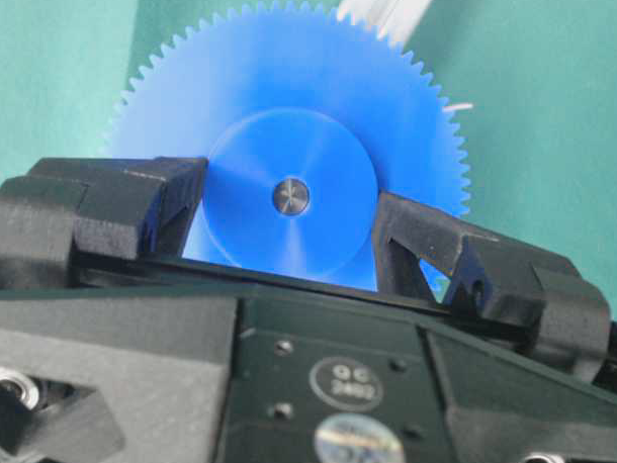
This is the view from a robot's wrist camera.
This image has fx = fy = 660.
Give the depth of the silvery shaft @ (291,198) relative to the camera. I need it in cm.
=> Around 19.6 centimetres
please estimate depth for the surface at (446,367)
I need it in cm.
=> Around 10.0 centimetres
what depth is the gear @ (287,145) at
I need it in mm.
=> Around 194 millimetres
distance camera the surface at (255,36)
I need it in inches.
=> Around 7.5 inches
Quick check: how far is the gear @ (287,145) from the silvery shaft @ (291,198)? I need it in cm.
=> Around 1.6 centimetres
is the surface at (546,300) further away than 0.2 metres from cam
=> No
